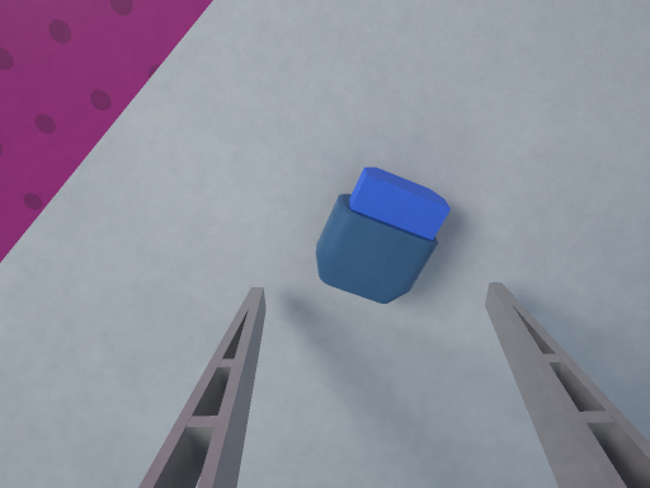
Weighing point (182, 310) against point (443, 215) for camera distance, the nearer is point (443, 215).
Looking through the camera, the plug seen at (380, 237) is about 11 centimeters away.
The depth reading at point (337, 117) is 11 centimeters.
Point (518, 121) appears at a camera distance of 11 centimeters.
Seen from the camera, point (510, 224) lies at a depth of 12 centimeters.
